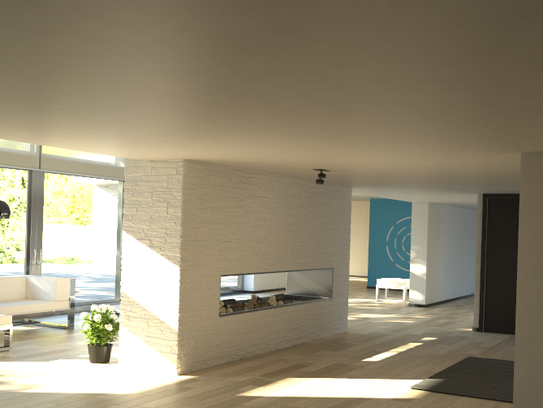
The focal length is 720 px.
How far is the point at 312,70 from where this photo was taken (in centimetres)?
279

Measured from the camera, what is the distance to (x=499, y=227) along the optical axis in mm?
9988

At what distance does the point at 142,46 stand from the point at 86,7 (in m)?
0.43

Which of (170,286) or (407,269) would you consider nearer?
(170,286)

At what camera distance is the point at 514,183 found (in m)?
8.03

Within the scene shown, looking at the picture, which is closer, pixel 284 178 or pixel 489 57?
pixel 489 57

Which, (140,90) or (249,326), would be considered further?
(249,326)

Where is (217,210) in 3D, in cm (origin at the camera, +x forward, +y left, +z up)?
(701, 52, -6)

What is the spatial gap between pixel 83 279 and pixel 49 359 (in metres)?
4.07

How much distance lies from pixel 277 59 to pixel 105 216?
9258mm

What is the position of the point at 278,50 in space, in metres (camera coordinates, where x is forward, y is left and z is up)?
(2.51, -0.03, 0.53)

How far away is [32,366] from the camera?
6.73 metres

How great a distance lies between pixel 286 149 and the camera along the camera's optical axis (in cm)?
553

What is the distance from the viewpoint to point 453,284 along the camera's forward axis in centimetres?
1479

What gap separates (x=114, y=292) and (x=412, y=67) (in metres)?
9.70

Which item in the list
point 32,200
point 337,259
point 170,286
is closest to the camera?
point 170,286

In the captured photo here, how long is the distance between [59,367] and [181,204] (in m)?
1.91

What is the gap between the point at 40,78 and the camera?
3149 millimetres

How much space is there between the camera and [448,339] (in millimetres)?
9214

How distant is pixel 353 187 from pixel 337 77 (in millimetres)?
6839

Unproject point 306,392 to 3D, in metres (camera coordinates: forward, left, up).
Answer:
(5.90, -0.29, -1.56)

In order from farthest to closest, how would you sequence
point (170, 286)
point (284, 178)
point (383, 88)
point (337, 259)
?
1. point (337, 259)
2. point (284, 178)
3. point (170, 286)
4. point (383, 88)

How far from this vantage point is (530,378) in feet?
16.5
